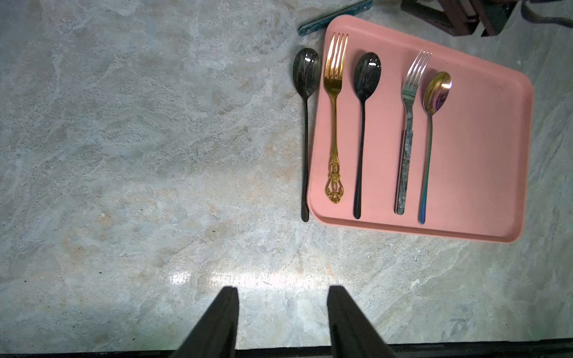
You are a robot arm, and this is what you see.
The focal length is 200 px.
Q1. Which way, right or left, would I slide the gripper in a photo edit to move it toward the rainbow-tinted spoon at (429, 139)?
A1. Right.

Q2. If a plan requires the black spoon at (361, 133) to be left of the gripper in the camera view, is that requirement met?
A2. No.

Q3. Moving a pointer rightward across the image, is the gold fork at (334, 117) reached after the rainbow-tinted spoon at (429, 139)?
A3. No.

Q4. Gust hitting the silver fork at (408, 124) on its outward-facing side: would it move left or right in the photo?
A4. Left.

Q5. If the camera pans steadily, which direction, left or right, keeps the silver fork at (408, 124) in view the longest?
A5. Right.

